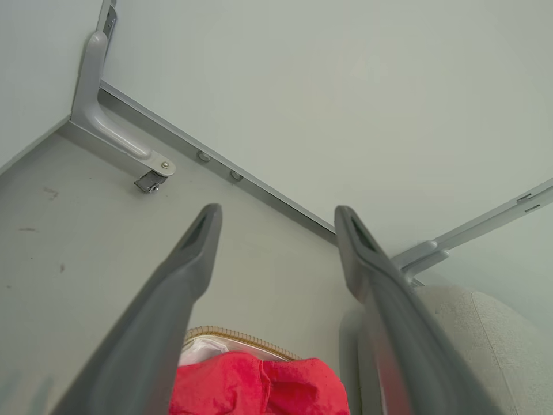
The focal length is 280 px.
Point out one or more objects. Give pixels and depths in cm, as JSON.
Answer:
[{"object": "clothing", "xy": [258, 385], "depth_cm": 40.0}]

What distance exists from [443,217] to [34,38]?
88.2 centimetres

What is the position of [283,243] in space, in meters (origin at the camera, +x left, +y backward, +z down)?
(-0.021, -0.775, 0.098)

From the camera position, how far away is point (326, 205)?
763 mm

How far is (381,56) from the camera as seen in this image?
0.486m

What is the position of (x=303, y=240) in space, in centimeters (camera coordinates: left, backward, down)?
(-8.2, -83.6, 9.7)

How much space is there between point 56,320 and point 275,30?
57.5cm

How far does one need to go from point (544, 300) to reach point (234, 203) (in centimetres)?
114.8

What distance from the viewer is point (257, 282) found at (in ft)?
2.140

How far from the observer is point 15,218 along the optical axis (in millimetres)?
421

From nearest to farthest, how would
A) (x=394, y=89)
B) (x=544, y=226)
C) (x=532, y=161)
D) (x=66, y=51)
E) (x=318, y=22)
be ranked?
(x=66, y=51), (x=318, y=22), (x=394, y=89), (x=532, y=161), (x=544, y=226)

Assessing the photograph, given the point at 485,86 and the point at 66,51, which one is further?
the point at 485,86

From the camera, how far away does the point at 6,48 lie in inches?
10.00

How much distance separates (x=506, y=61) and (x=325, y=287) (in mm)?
627

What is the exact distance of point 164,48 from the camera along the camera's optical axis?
1.666ft

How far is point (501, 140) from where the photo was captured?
57.9 centimetres

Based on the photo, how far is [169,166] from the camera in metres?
0.570

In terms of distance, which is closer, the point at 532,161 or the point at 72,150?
the point at 72,150
